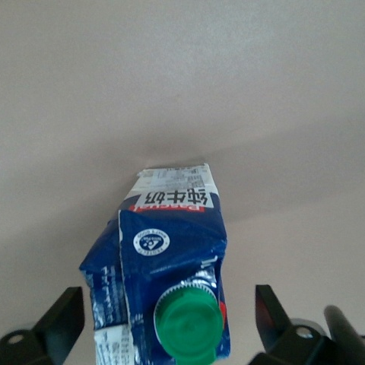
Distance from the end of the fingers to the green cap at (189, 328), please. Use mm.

roughly 37 millimetres

